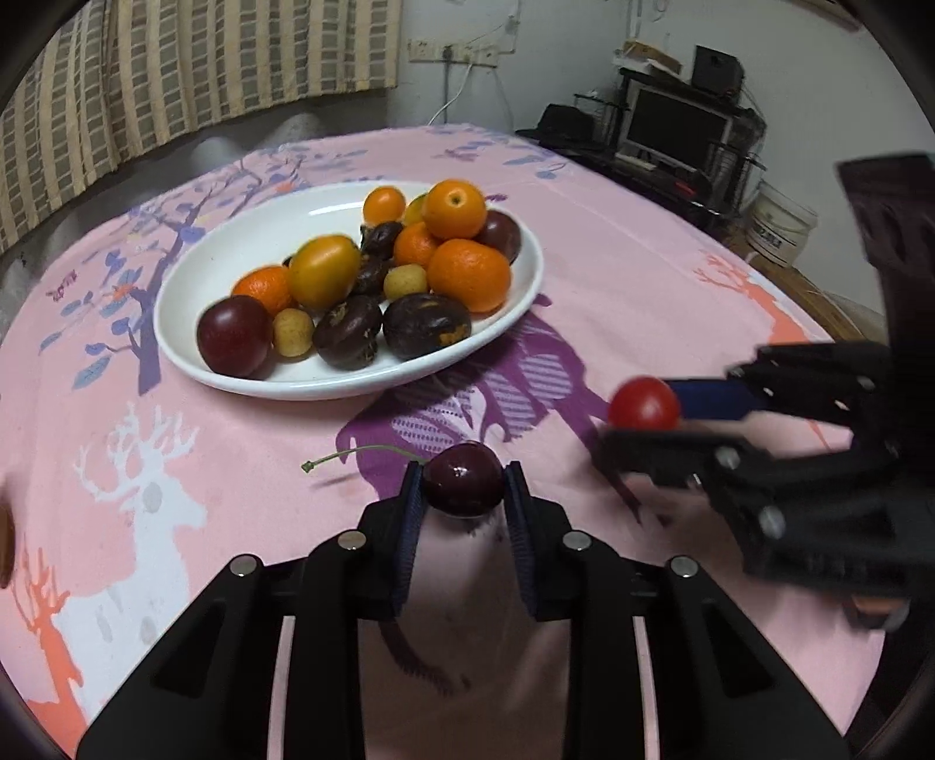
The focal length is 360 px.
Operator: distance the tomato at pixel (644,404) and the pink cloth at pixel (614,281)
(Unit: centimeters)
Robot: Looks like 17.1 centimeters.
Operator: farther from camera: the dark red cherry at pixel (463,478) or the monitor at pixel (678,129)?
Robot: The monitor.
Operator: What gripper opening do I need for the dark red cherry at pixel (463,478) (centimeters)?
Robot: About 2.7 centimeters, judging by the image.
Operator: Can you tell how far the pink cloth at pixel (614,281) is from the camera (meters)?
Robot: Approximately 0.253 meters.
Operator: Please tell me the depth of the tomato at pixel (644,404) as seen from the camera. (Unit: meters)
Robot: Its depth is about 0.116 meters.
